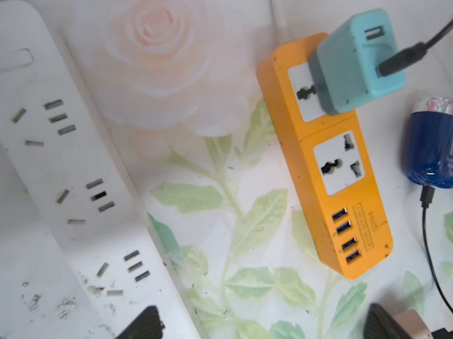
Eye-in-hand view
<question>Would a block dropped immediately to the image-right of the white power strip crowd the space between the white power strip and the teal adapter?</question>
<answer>Yes</answer>
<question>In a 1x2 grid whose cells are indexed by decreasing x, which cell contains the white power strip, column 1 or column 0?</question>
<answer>Column 1</answer>
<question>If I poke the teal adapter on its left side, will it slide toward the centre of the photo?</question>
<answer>No</answer>
